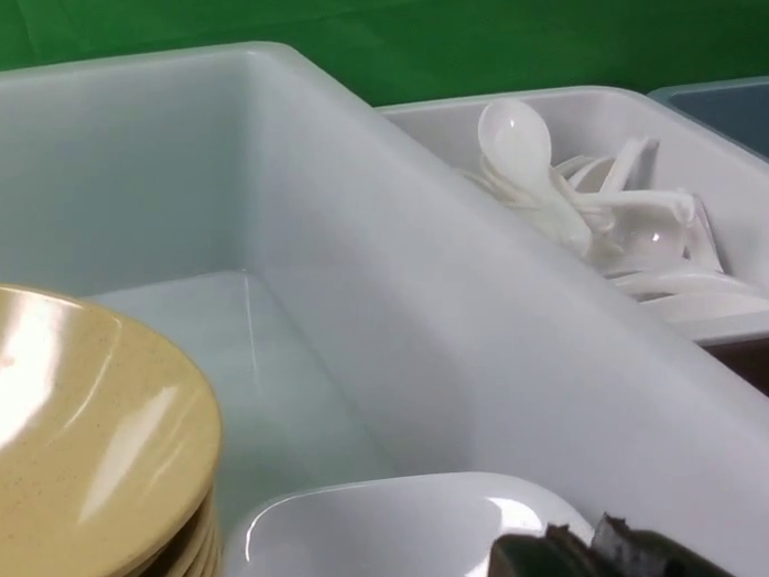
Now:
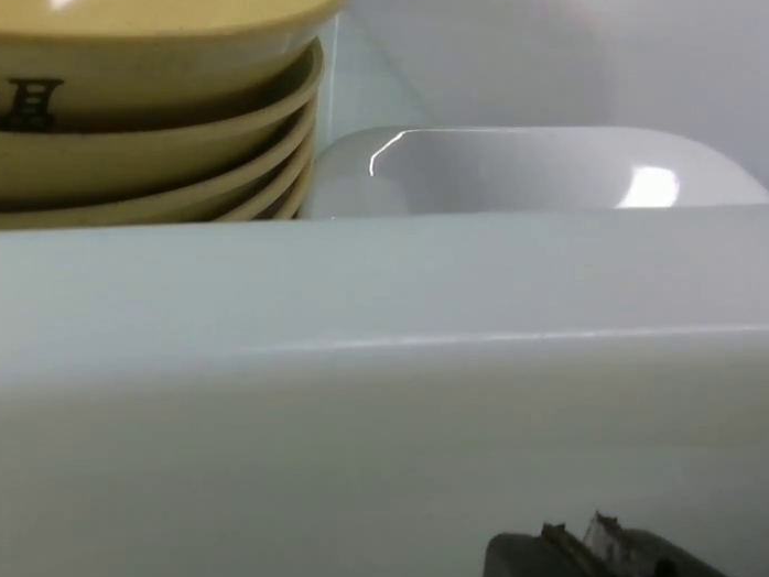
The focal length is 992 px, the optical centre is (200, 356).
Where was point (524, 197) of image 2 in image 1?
[402, 543]
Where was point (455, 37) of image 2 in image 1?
[346, 317]
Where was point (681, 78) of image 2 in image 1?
[522, 399]
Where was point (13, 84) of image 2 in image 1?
out of view
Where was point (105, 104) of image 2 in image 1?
out of view
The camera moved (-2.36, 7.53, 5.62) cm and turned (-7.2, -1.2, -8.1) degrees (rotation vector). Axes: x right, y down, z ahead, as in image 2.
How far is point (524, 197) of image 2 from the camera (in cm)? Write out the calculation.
Same point in image 1: (402, 543)
Lens distortion: small
With the camera's turn undone = (402, 543) rotated by (7.2, 1.2, 8.1) degrees = (401, 445)
Shift in y = 445 - 197 = 248 px
Pixels from centre = 445 - 356 = 89 px
Depth = (focal length * move down - pixels from centre * move ahead) / shift = (992 * 7.53 - 89 * 5.62) / 248 = (7469.76 - 500.18) / 248 = 6969.58 / 248 = 28.1 cm
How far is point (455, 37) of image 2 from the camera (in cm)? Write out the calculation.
Same point in image 1: (346, 317)
Lens distortion: small
With the camera's turn undone = (346, 317) rotated by (7.2, 1.2, 8.1) degrees = (382, 214)
Shift in y = 214 - 37 = 177 px
Pixels from centre = 214 - 356 = -142 px
Depth = (focal length * move down - pixels from centre * move ahead) / shift = (992 * 7.53 - (-142) * 5.62) / 177 = (7469.76 - (-798.04)) / 177 = 8267.8 / 177 = 46.7 cm
